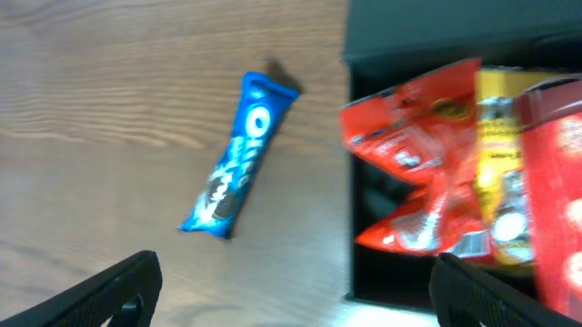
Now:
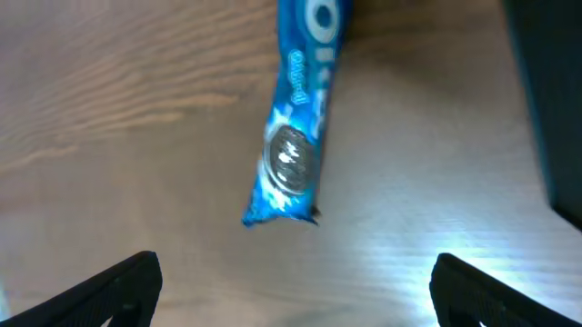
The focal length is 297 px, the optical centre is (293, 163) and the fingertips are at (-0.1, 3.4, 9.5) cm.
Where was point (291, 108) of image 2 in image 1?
[224, 168]
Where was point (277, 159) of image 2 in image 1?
[211, 195]
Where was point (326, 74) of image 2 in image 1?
[254, 153]
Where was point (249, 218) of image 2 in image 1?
[183, 226]
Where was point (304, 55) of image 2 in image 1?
[243, 140]
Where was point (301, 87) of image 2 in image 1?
[236, 157]
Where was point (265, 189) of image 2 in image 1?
[199, 210]
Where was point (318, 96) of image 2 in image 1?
[245, 164]
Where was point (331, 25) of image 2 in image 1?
[262, 128]
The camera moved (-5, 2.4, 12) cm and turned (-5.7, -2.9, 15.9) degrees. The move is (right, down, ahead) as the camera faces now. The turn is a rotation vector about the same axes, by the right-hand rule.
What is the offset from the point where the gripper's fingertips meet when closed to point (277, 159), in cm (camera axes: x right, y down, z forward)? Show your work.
In image 1: (211, 195)
Lens distortion: small
Corrected for the turn = (211, 195) rotated by (5.7, 2.9, -15.9) degrees = (235, 184)
Shift in x = 235 − 277 = -42 px
Pixels from centre = 235 − 293 = -58 px
Depth = (focal length × move right − pixels from centre × move ahead) / shift = (297 × (-5) − (-58) × 12) / (-42) = (-1485 − (-696)) / (-42) = -789 / (-42) = 18.8 cm
Right of the camera = (x − centre x) × depth / focal length = (277 − 293) × 18.8 / 297 = -1.0 cm
Down from the camera = (y − centre y) × depth / focal length = (159 − 163) × 18.8 / 297 = -0.3 cm
From the fingertips = (right, down, depth) − fingertips = (-1.0, -0.3, 18.8) − (-0.1, 3.4, 9.5) = (-0.9, -3.7, 9.3) cm
Would the fingertips close on that exact spot? no
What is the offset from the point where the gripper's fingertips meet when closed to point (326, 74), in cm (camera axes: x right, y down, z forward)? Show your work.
In image 1: (254, 153)
Lens distortion: small
Corrected for the turn = (254, 153) rotated by (5.7, 2.9, -15.9) degrees = (263, 133)
Shift in x = 263 − 326 = -63 px
Pixels from centre = 263 − 293 = -30 px
Depth = (focal length × move right − pixels from centre × move ahead) / shift = (297 × (-5) − (-30) × 12) / (-63) = (-1485 − (-360)) / (-63) = -1125 / (-63) = 17.9 cm
Right of the camera = (x − centre x) × depth / focal length = (326 − 293) × 17.9 / 297 = 2.0 cm
Down from the camera = (y − centre y) × depth / focal length = (74 − 163) × 17.9 / 297 = -5.4 cm
From the fingertips = (right, down, depth) − fingertips = (2.0, -5.4, 17.9) − (-0.1, 3.4, 9.5) = (2.1, -8.8, 8.4) cm
Would the fingertips close on that exact spot? no
